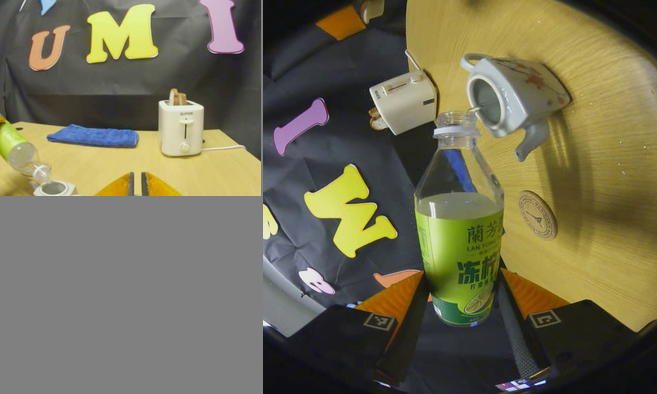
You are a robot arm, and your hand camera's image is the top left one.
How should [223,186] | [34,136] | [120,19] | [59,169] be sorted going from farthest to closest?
[120,19], [34,136], [59,169], [223,186]

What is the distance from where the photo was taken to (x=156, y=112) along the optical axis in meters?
0.729

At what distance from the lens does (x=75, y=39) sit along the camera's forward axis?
33.67 inches

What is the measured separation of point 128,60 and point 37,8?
1.057m

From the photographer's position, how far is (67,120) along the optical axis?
2.873 ft

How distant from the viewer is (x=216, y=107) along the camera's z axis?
2.148 feet

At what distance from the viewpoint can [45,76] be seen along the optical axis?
91.5 centimetres

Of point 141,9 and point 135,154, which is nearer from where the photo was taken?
point 135,154

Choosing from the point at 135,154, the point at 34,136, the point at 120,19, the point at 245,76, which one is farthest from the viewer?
the point at 120,19

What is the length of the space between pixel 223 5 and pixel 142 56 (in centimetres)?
49.0

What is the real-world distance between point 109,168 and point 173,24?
2.326ft

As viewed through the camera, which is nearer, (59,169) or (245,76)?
(59,169)

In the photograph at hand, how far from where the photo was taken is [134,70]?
747 millimetres

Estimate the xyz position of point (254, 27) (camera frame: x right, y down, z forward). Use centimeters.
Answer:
(54.9, -36.8, 50.4)

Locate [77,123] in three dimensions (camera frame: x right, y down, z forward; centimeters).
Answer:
(-29.5, 15.6, 85.8)

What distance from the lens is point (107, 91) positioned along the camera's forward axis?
79.0 cm

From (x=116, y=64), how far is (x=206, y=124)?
1.781 feet

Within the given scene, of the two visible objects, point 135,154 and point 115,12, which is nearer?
point 135,154

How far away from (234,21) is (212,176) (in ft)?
2.269

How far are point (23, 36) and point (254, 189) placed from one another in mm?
1595

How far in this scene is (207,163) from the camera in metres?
0.399

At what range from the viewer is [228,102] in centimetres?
62.7

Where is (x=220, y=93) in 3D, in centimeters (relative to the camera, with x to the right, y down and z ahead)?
(39.2, -2.6, 63.3)
